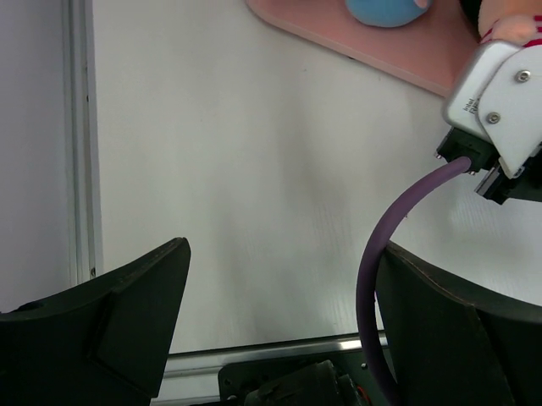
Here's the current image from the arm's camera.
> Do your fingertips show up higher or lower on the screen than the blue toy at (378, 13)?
The fingertips are lower in the camera image.
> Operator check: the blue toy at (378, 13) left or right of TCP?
It's right for the blue toy at (378, 13).
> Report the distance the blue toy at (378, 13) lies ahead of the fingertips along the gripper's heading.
Around 28.1 cm forward.
